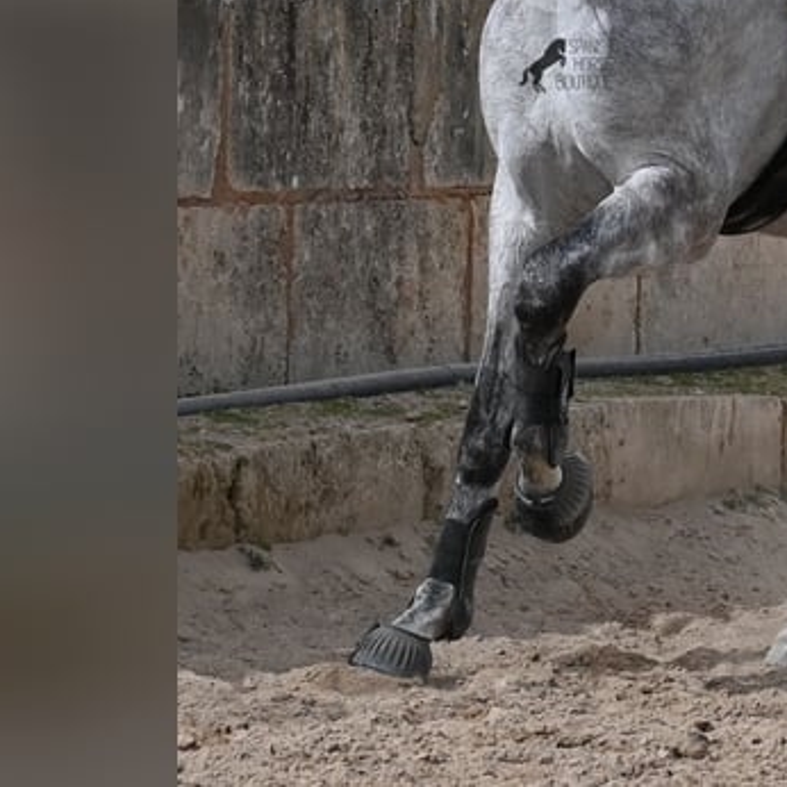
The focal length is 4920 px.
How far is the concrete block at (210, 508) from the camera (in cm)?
1185.2
